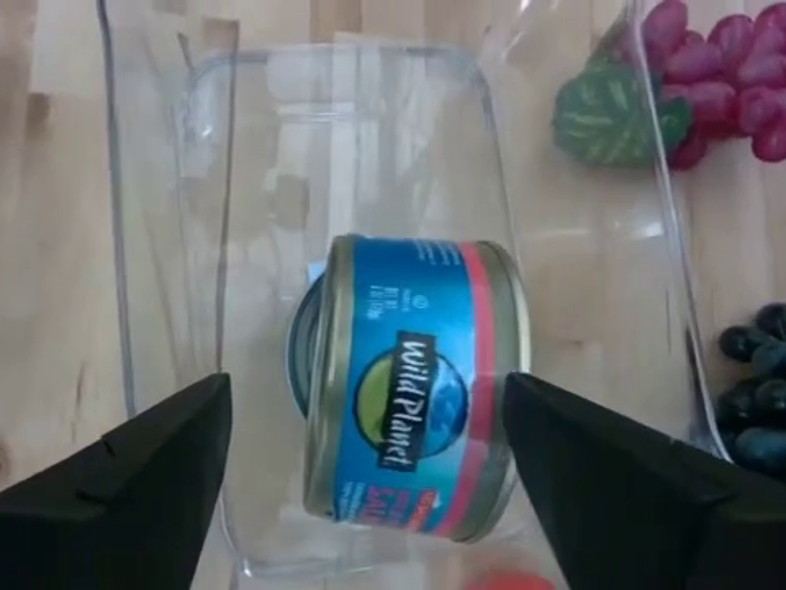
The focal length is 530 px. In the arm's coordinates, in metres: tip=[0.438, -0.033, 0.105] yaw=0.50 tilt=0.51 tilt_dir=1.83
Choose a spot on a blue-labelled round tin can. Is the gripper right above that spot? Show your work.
Blue-labelled round tin can: pixel (410, 407)
Going straight down, the gripper lands at: (366, 391)
Gap right in the picture ~ 0.010 m
Gap up in the picture ~ -0.003 m
Picture right, in the arm's axes = (cos(yaw), sin(yaw)) = (cos(0.50), sin(0.50)) = (0.878, 0.479)
Picture up, in the arm's axes = (-sin(yaw), cos(yaw)) = (-0.479, 0.878)
Move = gap right * picture right + gap up * picture up = 0.010 * (0.878, 0.479) + (-0.003) * (-0.479, 0.878) = (0.010, 0.002) m
Target = tip + move = (0.438, -0.033) + (0.010, 0.002) = (0.448, -0.031) m
Distance to move = sqrt(0.010**2 + 0.002**2) = 0.010 m
Lined up (within 0.02 m)? 0.010 < 0.02, so yes
